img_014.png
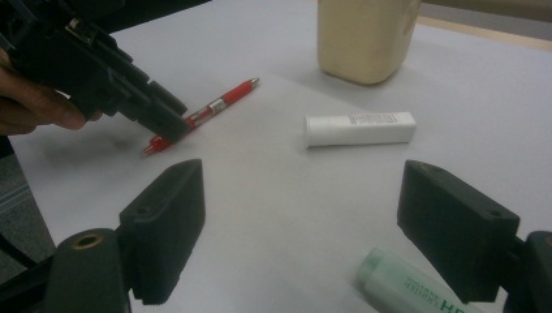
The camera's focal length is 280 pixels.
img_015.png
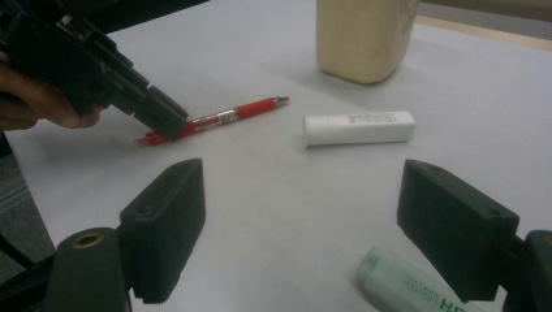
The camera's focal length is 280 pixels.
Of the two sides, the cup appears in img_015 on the right.
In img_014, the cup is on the right.
